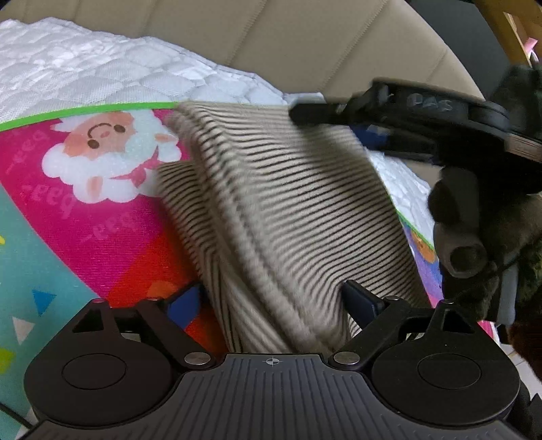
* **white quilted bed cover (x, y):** (84, 74)
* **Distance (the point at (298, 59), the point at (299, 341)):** 45.2 centimetres
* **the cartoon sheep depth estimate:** 15.7 centimetres
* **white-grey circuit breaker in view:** no
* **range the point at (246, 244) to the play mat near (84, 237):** 10.1 centimetres
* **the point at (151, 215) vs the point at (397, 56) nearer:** the point at (151, 215)
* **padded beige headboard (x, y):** (305, 44)
